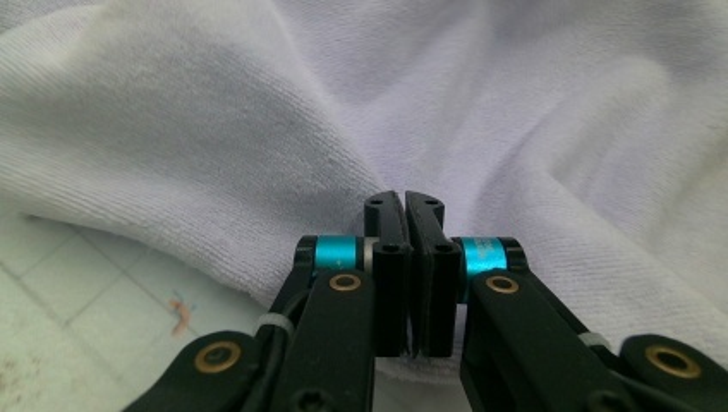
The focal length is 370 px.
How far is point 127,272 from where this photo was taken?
0.380 ft

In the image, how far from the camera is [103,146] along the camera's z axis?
104 mm

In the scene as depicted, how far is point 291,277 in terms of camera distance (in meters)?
0.079

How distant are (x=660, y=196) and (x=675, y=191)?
0.033ft

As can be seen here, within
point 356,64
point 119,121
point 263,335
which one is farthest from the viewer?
point 356,64

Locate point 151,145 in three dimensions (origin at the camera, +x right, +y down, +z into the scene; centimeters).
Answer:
(-6.1, -1.7, 10.6)

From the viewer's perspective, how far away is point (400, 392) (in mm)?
88

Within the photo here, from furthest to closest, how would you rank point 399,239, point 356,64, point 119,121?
point 356,64 → point 119,121 → point 399,239

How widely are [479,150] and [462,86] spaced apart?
0.119 ft

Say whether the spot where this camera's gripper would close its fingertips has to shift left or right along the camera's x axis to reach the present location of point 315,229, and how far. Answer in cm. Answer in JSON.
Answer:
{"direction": "left", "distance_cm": 2.4}

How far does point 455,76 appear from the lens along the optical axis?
0.162 metres

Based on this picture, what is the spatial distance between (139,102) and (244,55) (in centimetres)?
3.1

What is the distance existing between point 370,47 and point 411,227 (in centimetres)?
10.4

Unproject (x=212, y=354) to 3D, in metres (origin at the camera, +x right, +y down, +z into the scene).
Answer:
(-0.024, 0.023, 0.057)

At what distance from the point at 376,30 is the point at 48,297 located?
15.6 centimetres

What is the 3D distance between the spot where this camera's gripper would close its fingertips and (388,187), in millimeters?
15

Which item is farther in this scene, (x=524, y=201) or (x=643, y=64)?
(x=643, y=64)

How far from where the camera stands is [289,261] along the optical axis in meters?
0.097

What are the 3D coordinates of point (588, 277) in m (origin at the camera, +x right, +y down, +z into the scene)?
(0.059, 0.019, 0.098)

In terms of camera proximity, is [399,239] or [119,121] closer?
[399,239]

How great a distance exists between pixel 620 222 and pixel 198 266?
5.25 inches

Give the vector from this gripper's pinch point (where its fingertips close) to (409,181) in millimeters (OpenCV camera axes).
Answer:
(6, -16, 12)

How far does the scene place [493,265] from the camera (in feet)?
0.260

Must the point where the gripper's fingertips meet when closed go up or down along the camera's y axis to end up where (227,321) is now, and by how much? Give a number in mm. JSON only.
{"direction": "down", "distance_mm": 26}

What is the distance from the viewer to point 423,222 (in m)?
0.089

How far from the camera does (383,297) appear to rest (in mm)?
80
